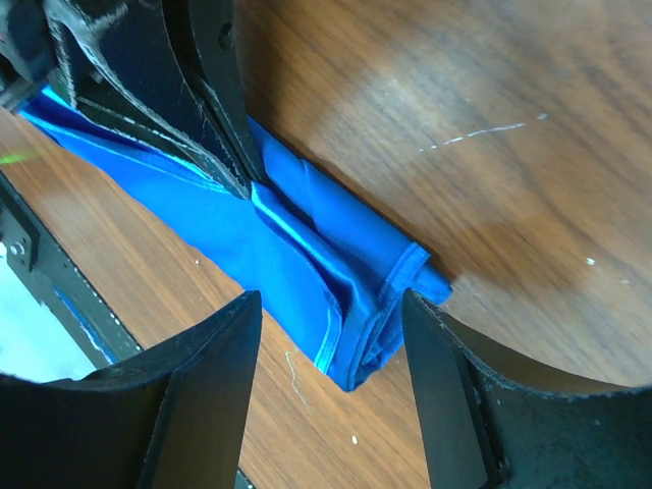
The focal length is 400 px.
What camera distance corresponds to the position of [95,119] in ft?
0.528

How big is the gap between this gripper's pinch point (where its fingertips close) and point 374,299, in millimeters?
20

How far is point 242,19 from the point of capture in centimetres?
17.5

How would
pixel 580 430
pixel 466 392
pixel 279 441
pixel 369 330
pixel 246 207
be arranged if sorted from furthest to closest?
1. pixel 279 441
2. pixel 246 207
3. pixel 369 330
4. pixel 466 392
5. pixel 580 430

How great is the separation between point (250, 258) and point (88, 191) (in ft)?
0.615

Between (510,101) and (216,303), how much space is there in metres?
0.214

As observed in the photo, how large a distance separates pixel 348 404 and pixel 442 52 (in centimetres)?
19.1

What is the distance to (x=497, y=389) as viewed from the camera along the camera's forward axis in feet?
0.207

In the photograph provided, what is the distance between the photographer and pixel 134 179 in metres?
0.227

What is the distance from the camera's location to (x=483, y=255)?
15.7cm

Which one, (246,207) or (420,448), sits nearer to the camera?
(246,207)

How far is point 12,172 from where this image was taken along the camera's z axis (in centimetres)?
37.3

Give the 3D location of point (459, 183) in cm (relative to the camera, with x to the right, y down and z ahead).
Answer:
(4.8, -2.5, 15.1)

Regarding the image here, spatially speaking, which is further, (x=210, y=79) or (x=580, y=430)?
(x=210, y=79)

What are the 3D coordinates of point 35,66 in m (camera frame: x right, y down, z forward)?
(-0.081, -0.050, 0.107)

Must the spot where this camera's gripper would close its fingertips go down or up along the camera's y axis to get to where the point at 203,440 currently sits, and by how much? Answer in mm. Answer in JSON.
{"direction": "down", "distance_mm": 22}

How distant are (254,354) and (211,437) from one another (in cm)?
4.6

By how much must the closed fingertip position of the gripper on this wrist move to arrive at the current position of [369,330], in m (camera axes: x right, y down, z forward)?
(0.015, 0.014, 0.011)

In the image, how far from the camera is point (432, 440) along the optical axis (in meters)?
0.106

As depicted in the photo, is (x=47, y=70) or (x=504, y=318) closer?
(x=47, y=70)

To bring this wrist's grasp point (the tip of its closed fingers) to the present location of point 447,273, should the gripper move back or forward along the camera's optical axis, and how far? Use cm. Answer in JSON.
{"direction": "forward", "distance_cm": 1.9}

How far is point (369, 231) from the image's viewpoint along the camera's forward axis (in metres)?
0.168

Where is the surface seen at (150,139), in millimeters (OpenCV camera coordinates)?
(-79, -48, 171)

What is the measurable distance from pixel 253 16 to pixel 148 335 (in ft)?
0.919

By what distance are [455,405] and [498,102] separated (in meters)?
0.101

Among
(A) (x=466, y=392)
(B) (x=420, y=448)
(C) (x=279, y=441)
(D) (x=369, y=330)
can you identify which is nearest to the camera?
(A) (x=466, y=392)

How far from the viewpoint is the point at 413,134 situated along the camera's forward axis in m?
0.154
